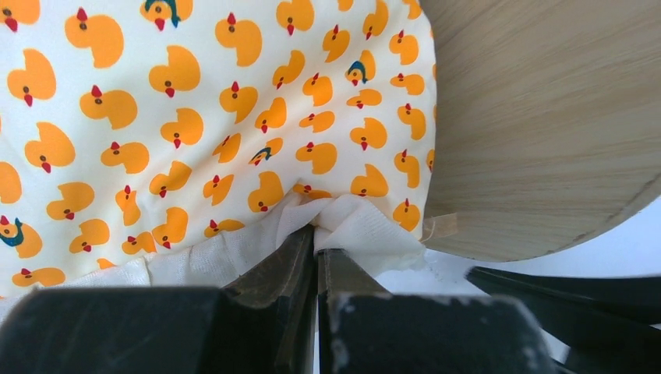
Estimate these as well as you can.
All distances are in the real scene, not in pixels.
Pixel [107, 263] and pixel [293, 134] sit about 0.100 metres from each other.
Pixel [223, 36] lies at a distance from pixel [126, 190] of about 0.074 metres.
For pixel [107, 263] versus pixel [223, 36], closer to the camera is pixel [223, 36].
Looking at pixel [458, 125] and pixel [285, 49], the one further back is pixel [458, 125].
Pixel [293, 134] appears at a camera distance of 0.143 metres.
